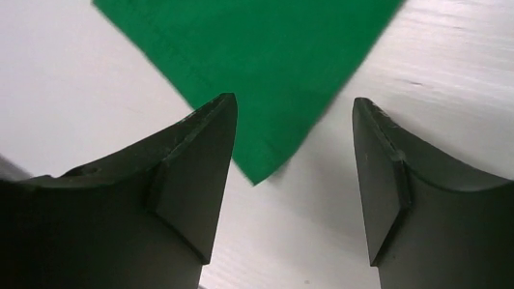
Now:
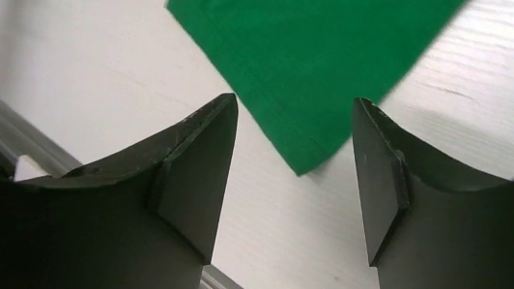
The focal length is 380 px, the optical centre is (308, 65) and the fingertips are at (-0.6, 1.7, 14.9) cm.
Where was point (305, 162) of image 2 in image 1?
[261, 167]
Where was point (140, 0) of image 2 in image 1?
out of view
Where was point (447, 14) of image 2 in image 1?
out of view
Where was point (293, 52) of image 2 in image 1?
[236, 47]
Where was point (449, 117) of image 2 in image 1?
[410, 110]
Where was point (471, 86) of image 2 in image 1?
[430, 75]
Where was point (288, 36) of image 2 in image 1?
[229, 29]
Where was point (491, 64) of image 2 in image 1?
[450, 49]
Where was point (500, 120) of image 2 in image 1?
[465, 110]
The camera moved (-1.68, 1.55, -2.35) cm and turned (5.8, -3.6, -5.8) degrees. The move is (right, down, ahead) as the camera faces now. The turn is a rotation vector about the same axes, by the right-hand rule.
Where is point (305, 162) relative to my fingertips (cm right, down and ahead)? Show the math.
Match in image 1: (261, 167)
Lens distortion: small
Corrected for the turn = (261, 167) rotated by (-5.8, 3.6, 5.8) degrees = (272, 204)
Shift in y = 204 - 162 = 42 px
Pixels from centre = 204 - 65 = 139 px
Depth = (focal length × move down - pixels from centre × move ahead) / shift = (380 × 1.55 - 139 × (-2.35)) / 42 = (589 - (-326.65)) / 42 = 915.65 / 42 = 21.8 cm
Right of the camera = (x - centre x) × depth / focal length = (305 - 308) × 21.8 / 380 = -0.2 cm
Down from the camera = (y - centre y) × depth / focal length = (162 - 65) × 21.8 / 380 = 5.6 cm
Offset = (right, down, depth) - fingertips = (-0.2, 5.6, 21.8) - (-0.6, 1.7, 14.9) = (0.4, 3.9, 6.9) cm
Between the fingers? no
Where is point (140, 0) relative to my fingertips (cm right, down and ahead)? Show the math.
Match in image 1: out of view, so can't triangulate
Depth by eye ≈ 31.4 cm
Right of the camera = (x - centre x) × depth / focal length = (140 - 308) × 31.4 / 380 = -13.9 cm
Down from the camera = (y - centre y) × depth / focal length = (0 - 65) × 31.4 / 380 = -5.4 cm
Offset = (right, down, depth) - fingertips = (-13.9, -5.4, 31.4) - (-0.6, 1.7, 14.9) = (-13.3, -7.1, 16.5) cm
Between the fingers? no
